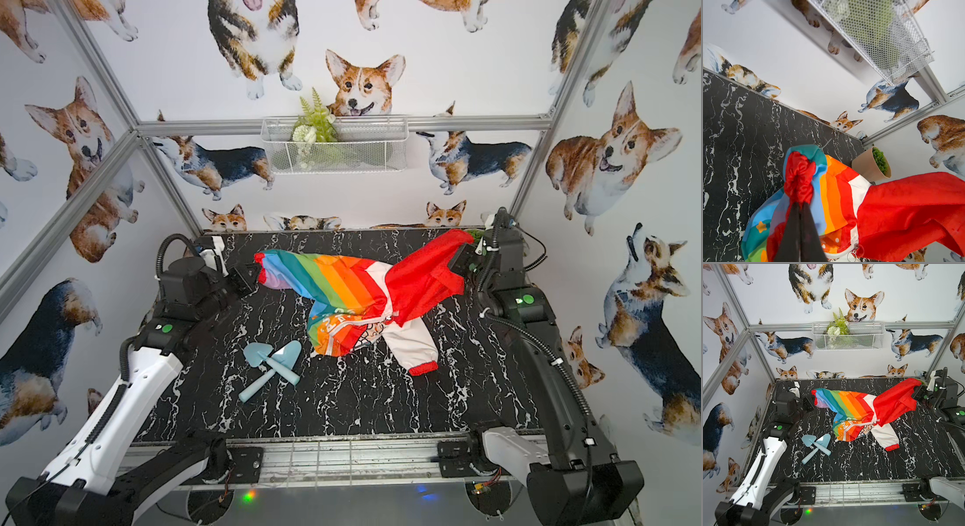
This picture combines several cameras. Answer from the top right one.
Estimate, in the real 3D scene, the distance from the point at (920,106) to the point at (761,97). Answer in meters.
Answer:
approximately 0.760 metres
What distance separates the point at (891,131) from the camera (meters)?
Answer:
approximately 0.922 metres
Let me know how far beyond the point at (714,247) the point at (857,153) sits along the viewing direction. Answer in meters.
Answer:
approximately 0.602 metres
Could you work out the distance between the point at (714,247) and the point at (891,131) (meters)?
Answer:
approximately 0.891 metres
